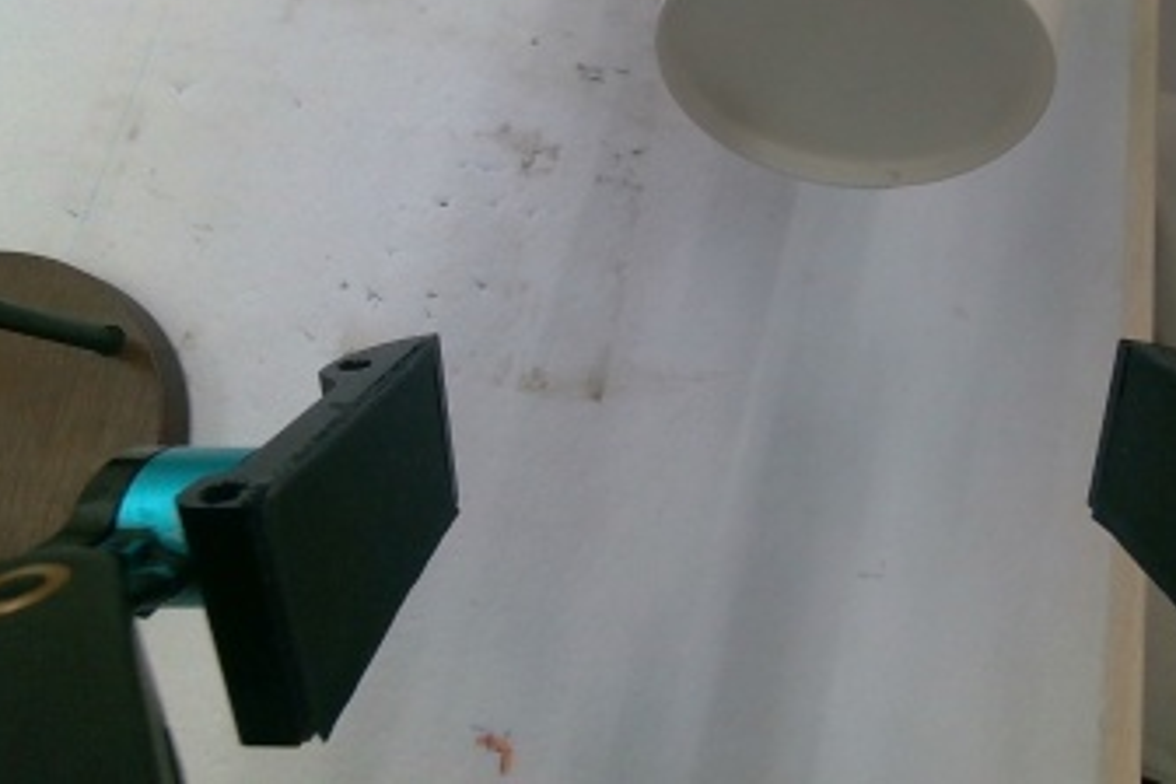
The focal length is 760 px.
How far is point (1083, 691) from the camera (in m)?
0.188
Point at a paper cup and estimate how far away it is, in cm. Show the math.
Location: (855, 57)
Endpoints: (663, 64), (1055, 64)
Size in the image = 1055 - 663 = 392 px
True size: about 5.3 cm
Distance from the camera = focal length * true size / size in the image = 760 * 5.3 / 392 = 10.3 cm
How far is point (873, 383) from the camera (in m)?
0.207
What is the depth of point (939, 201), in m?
0.220
